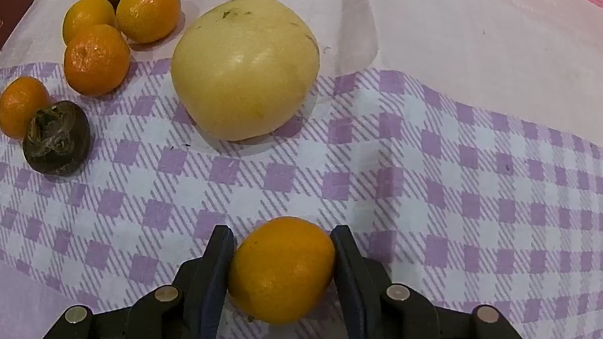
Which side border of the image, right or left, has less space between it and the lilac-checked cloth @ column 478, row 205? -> right
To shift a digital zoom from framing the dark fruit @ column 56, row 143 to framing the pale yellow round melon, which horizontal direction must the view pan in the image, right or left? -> right
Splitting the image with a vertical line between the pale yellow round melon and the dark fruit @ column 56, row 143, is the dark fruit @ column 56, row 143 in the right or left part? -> left
